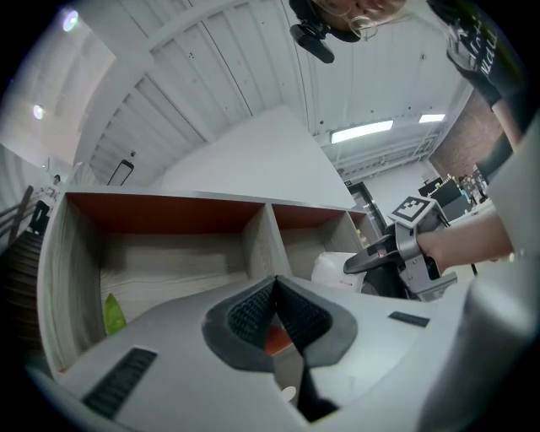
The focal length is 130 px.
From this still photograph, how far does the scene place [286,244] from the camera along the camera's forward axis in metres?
0.358

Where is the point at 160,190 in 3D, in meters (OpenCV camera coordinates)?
(-0.139, -0.030, 0.127)

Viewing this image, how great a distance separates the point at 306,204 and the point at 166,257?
11.68 inches

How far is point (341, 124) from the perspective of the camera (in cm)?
172.4

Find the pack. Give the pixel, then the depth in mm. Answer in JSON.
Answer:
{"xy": [335, 268], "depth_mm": 210}

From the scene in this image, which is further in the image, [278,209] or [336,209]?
[336,209]

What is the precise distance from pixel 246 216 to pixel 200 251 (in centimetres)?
11.7

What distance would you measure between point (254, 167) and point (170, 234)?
93.4cm

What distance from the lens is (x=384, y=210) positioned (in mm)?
2751

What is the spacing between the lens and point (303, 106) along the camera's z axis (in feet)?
4.600

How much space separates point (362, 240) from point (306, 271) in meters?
0.332

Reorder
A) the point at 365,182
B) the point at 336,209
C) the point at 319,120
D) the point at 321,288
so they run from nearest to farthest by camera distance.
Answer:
the point at 321,288 → the point at 336,209 → the point at 319,120 → the point at 365,182

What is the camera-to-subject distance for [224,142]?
1.320m

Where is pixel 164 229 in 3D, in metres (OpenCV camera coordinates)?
(-0.192, 0.027, 0.188)

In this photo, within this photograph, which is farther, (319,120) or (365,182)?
(365,182)

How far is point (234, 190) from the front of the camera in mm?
1009

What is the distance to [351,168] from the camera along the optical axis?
9.468ft

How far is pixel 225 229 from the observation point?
25.2 cm
